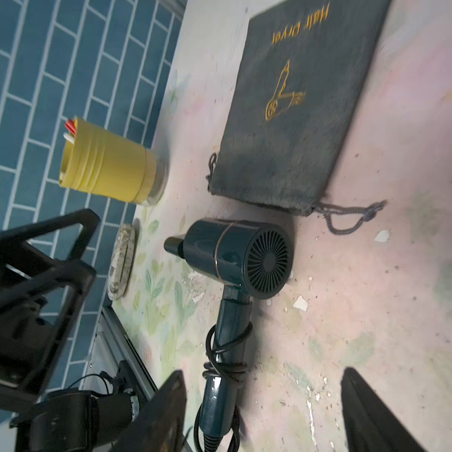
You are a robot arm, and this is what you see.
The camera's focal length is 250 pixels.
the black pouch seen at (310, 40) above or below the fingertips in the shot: above
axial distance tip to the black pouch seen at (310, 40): 11.4 inches
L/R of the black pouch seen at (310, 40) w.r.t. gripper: right
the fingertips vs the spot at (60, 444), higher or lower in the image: higher
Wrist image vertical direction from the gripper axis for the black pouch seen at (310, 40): up
